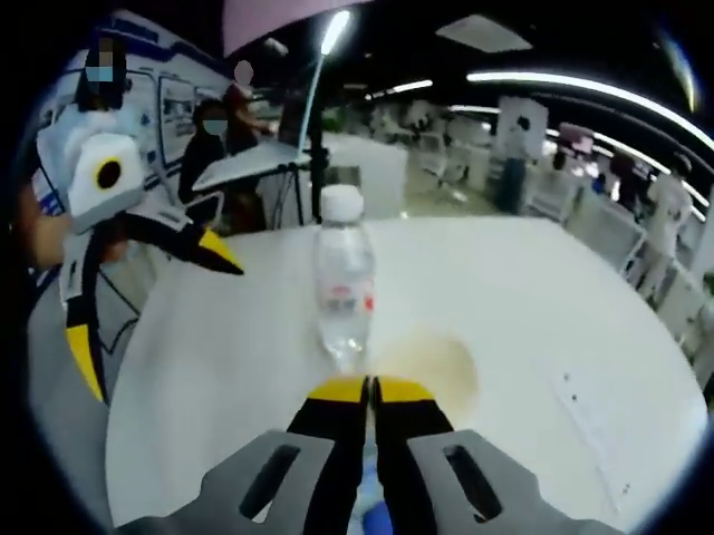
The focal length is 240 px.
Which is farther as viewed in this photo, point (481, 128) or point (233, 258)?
point (481, 128)

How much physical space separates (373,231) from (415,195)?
2.778 meters

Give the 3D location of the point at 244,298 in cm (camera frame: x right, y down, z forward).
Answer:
(-18.3, 3.9, 31.7)

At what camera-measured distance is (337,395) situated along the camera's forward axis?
0.088 m

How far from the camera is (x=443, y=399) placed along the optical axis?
0.691 ft

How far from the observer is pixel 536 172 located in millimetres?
1997

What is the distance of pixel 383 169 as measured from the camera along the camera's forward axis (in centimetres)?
179.5

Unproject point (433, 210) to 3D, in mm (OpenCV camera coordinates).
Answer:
(788, -745, 2714)

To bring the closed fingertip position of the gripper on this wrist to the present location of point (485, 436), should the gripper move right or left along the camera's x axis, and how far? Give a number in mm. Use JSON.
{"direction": "right", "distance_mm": 106}

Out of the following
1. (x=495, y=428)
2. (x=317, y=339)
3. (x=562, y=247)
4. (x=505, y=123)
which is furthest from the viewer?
(x=505, y=123)

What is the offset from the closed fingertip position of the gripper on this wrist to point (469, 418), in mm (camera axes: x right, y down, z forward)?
(91, 94, 63)

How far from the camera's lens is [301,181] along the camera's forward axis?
1441 millimetres

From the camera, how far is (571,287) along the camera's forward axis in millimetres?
373

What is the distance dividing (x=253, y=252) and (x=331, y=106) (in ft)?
15.712

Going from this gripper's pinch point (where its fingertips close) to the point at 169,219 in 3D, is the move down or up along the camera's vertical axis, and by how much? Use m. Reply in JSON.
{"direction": "up", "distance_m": 0.102}

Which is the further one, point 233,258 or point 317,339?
point 317,339

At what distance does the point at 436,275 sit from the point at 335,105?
4.898 meters

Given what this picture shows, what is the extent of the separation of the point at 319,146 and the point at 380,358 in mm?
549

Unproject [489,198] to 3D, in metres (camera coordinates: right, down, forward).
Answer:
(1.959, -1.180, 3.349)

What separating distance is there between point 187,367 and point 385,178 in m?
1.889

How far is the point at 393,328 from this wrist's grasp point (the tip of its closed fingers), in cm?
16.5

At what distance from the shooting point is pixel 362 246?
18.3cm

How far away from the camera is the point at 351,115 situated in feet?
13.415

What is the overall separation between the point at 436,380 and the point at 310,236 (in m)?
0.362

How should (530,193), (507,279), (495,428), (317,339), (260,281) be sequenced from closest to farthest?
(495,428) → (317,339) → (260,281) → (507,279) → (530,193)

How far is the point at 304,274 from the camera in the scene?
372mm

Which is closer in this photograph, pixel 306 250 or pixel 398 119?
pixel 306 250
